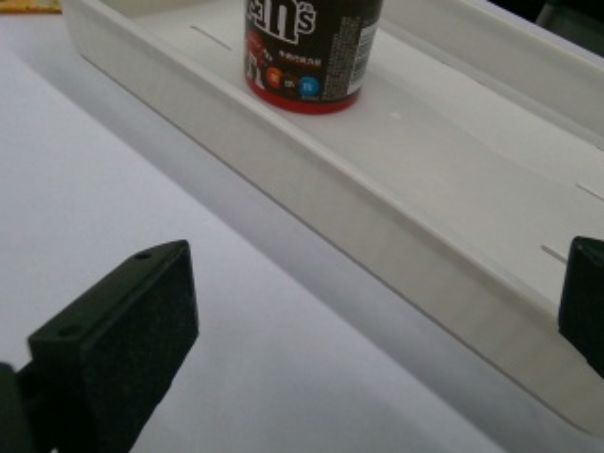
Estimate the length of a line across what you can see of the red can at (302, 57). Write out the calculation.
True span ≈ 6.0 cm
Edges: (246, 57), (369, 57)
Span in pixels = 369 - 246 = 123 px
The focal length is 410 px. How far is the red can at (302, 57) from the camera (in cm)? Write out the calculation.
Distance from the camera = focal length * true span / span in pixels = 410 * 6.0 / 123 = 20.0 cm
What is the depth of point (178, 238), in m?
0.15
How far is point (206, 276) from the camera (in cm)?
14.4
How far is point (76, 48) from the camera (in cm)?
20.3
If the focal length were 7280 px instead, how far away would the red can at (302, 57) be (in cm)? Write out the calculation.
Distance from the camera = focal length * true span / span in pixels = 7280 * 6.0 / 123 = 355.1 cm
